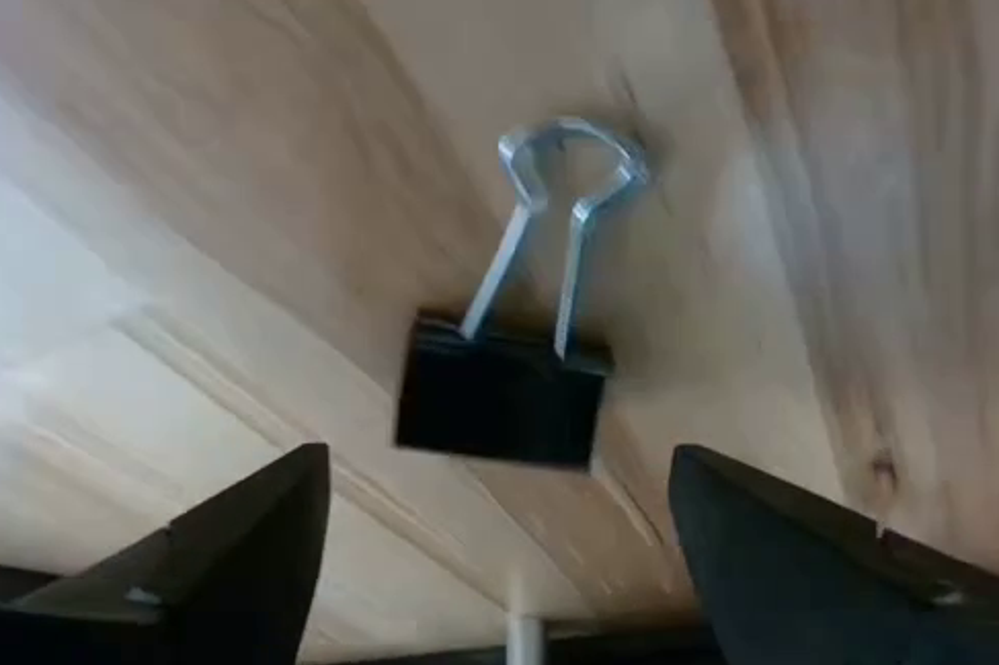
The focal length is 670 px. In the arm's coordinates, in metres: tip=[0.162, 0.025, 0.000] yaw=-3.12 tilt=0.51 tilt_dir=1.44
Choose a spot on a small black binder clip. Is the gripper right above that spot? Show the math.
Small black binder clip: at (499, 407)
Spot straight below the gripper: (517, 405)
Gap right in the picture ≈ -0.003 m
Gap up in the picture ≈ -0.001 m
Picture right, in the arm's axes = (cos(yaw), sin(yaw)) = (cos(-3.12), sin(-3.12)) = (-1.000, -0.022)
Picture up, in the arm's axes = (-sin(yaw), cos(yaw)) = (0.022, -1.000)
Move = gap right * picture right + gap up * picture up = -0.003 * (-1.000, -0.022) + (-0.001) * (0.022, -1.000) = (0.003, 0.001) m
Target = tip + move = (0.162, 0.025) + (0.003, 0.001) = (0.165, 0.026) m
Length of the move = sqrt(0.003^2 + 0.001^2) = 0.003 m
Lined up (within 0.02 m)? 0.003 < 0.02, so yes
